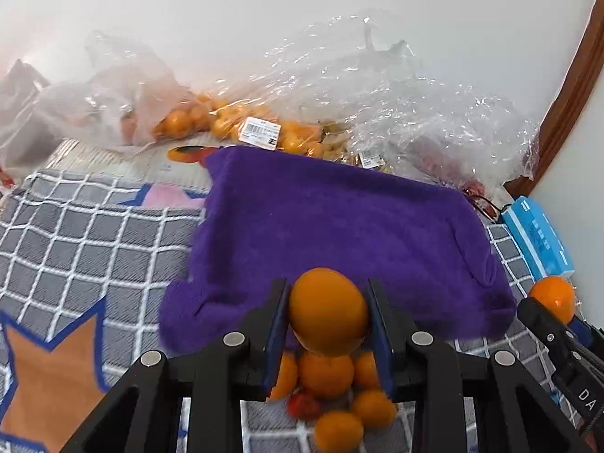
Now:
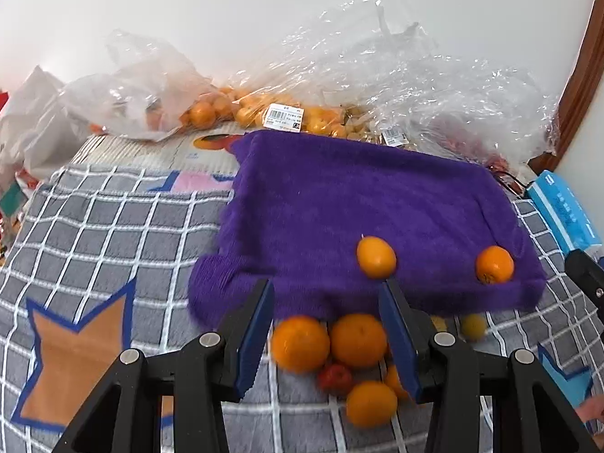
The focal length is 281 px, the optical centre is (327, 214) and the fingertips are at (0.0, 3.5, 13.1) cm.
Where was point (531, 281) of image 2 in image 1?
[500, 310]
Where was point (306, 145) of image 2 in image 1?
[280, 164]
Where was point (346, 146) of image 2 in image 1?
[321, 167]
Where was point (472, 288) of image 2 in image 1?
[442, 315]
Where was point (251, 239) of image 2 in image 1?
[222, 263]
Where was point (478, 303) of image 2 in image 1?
[448, 331]
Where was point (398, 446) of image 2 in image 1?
out of view
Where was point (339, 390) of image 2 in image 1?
[307, 417]
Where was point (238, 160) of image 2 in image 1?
[211, 175]
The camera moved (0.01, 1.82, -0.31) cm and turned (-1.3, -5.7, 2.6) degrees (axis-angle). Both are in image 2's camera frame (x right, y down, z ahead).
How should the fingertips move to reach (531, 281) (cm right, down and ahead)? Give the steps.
In image 1: (500, 310)
Lens distortion: too large to triangulate
Depth ≈ 23.2 cm
Right of the camera ≈ 21.6 cm
Down from the camera ≈ 7.0 cm
From the fingertips = (right, down, depth) - fingertips = (21.6, 7.0, 23.2) - (0.0, 3.5, 13.1) = (21.6, 3.5, 10.1) cm
Would closing now pinch that exact spot? no
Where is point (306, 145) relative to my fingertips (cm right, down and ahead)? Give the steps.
In image 1: (280, 164)
Lens distortion: small
With the camera's turn undone = (280, 164) rotated by (1.3, 5.7, -2.6) degrees = (306, 160)
Disparity in y = 160 - 145 = 15 px
Pixels from centre = 160 - 214 = -54 px
Depth = (focal length · move down - pixels from centre · move ahead) / disparity = (281 · 1.82 - (-54) · (-0.31)) / 15 = (511.42 - 16.74) / 15 = 494.68 / 15 = 33.0 cm
Right of the camera ≈ -2.5 cm
Down from the camera ≈ -8.4 cm
From the fingertips = (right, down, depth) - fingertips = (-2.5, -8.4, 33.0) - (0.0, 3.5, 13.1) = (-2.5, -11.9, 19.9) cm
Would closing now pinch that exact spot? no
